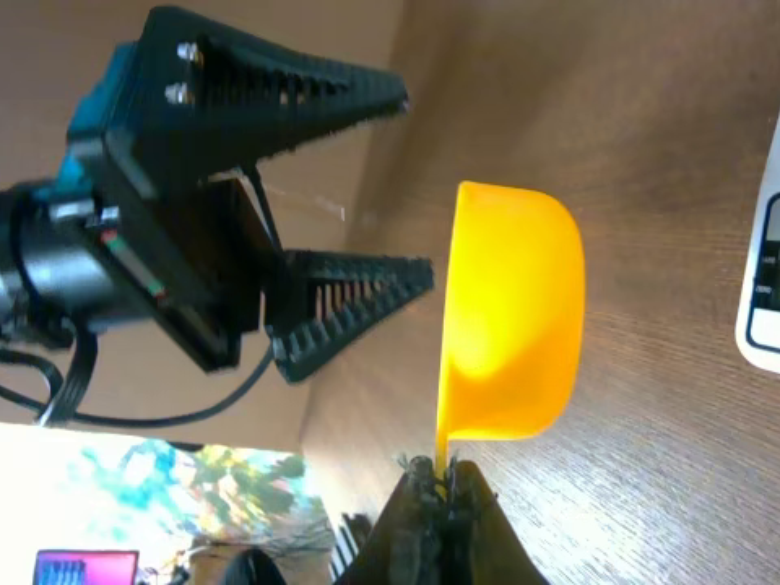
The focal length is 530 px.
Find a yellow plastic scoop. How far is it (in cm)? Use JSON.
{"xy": [514, 306], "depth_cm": 10.5}
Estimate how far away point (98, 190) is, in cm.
14.3
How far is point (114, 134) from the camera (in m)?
0.127
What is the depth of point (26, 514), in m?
2.117
